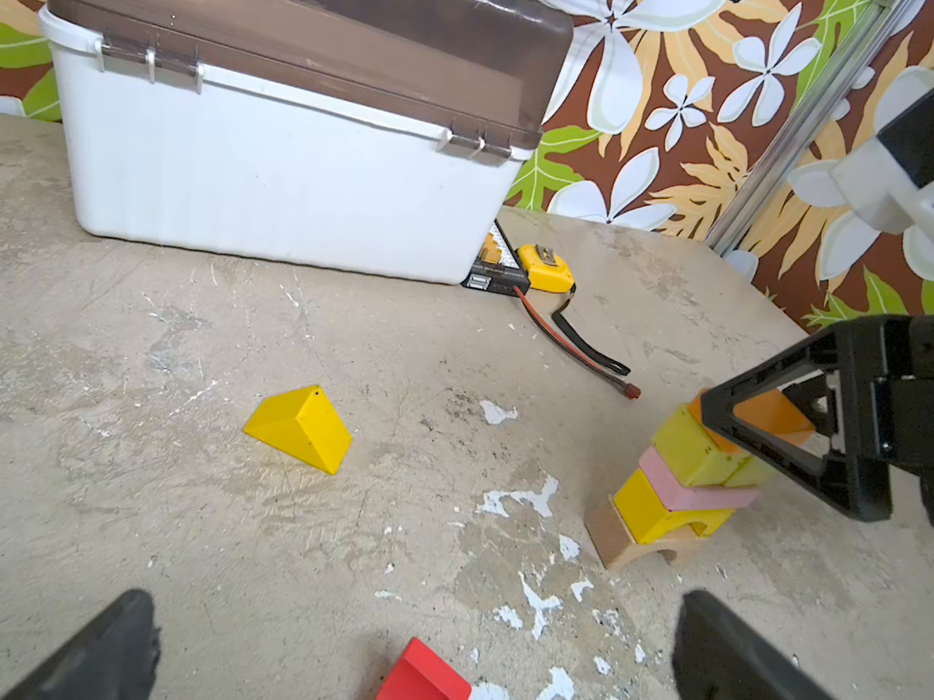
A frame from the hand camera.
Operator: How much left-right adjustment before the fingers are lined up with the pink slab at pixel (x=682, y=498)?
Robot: 0.141m to the right
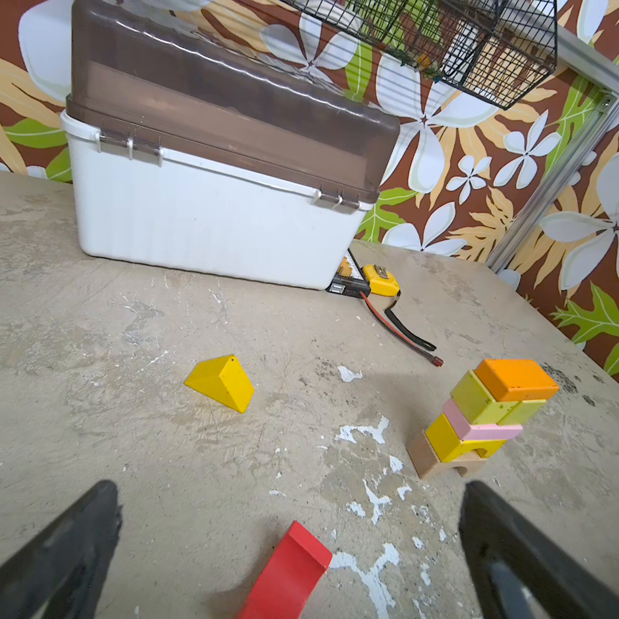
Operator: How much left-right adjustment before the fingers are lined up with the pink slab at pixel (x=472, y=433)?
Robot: 0.148m to the right
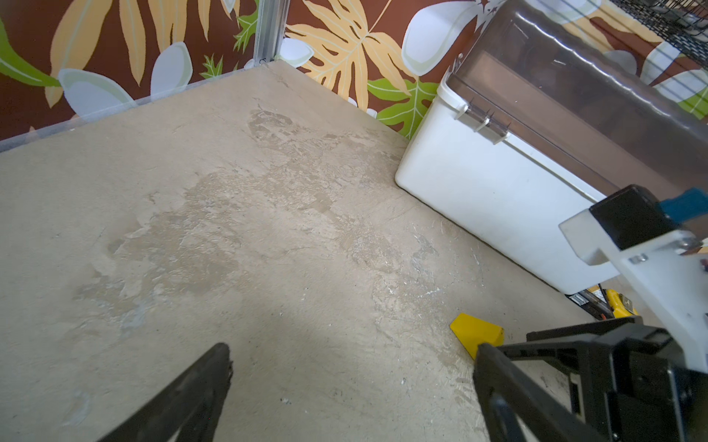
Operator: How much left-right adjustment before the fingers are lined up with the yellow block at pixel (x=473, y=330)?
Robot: 0.120m to the right
